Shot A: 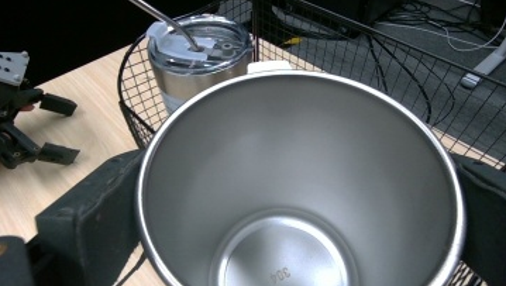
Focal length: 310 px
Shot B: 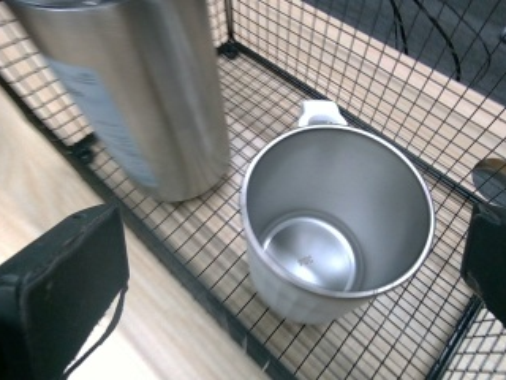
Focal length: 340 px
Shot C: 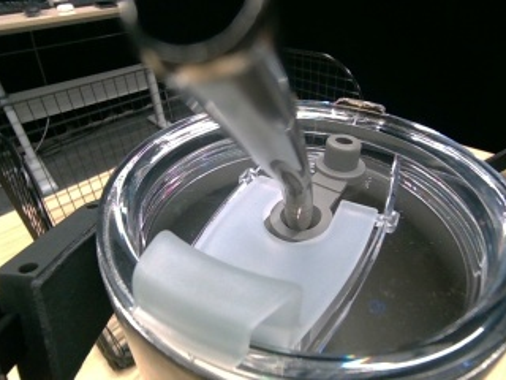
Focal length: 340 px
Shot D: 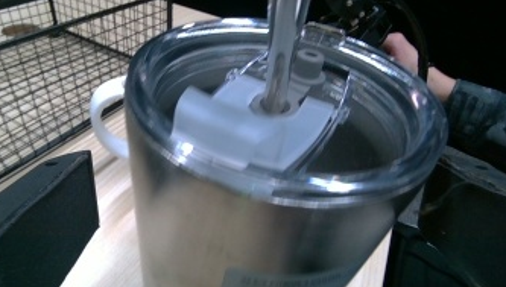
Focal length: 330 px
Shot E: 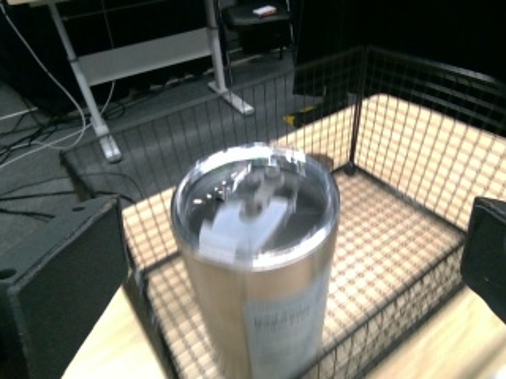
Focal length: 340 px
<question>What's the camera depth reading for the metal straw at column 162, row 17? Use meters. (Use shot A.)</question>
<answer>0.233m</answer>
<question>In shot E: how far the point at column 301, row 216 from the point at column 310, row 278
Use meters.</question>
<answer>0.030m</answer>
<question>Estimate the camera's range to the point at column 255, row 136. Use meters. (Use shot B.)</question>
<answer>0.311m</answer>
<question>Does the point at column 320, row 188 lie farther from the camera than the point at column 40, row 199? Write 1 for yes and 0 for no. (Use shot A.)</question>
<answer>0</answer>
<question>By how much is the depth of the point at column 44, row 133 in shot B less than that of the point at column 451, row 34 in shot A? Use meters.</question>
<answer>1.480m</answer>
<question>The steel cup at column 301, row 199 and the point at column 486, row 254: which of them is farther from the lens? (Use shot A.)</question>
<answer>the steel cup at column 301, row 199</answer>
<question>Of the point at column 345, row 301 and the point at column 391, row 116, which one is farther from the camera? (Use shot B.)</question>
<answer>the point at column 391, row 116</answer>
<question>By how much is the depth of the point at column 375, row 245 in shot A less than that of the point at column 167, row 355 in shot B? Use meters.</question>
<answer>0.126m</answer>
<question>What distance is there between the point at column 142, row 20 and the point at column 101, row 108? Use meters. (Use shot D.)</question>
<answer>0.359m</answer>
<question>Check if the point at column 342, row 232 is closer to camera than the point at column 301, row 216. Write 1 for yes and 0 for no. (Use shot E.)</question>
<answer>0</answer>
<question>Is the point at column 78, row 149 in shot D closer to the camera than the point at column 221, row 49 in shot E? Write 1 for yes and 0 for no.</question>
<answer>1</answer>
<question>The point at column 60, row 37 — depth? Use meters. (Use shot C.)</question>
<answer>1.713m</answer>
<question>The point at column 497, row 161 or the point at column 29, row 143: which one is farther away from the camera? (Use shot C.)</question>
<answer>the point at column 29, row 143</answer>
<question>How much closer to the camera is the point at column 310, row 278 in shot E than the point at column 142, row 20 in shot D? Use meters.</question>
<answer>0.354m</answer>
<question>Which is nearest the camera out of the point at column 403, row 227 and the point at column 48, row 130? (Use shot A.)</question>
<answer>the point at column 403, row 227</answer>
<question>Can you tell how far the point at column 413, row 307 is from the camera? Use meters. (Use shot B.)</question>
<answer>0.237m</answer>
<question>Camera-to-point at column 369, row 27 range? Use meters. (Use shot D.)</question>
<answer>0.384m</answer>
